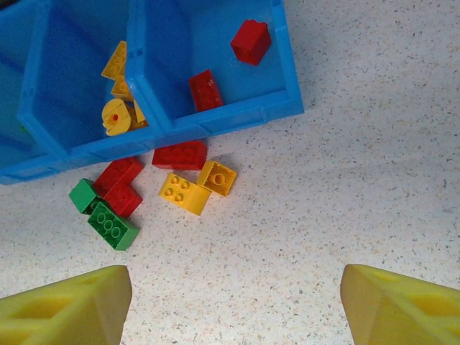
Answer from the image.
If this photo were rotated 90 degrees counterclockwise, would the green brick at <116, 229> end up nearer the top or bottom? -> Bottom
If the image were rotated by four quarter turns, would the green brick at <116, 229> sit on the right or left? -> Left
